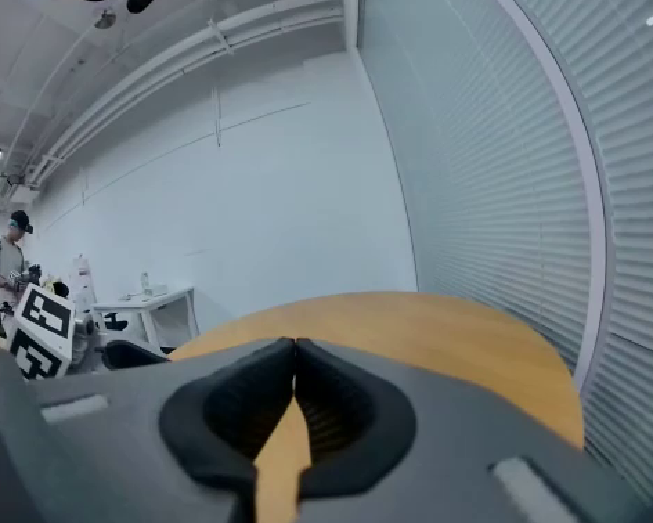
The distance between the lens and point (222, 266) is 5.9 feet.
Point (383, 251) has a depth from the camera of 5.5 feet.
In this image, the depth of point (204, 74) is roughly 5.1 feet.
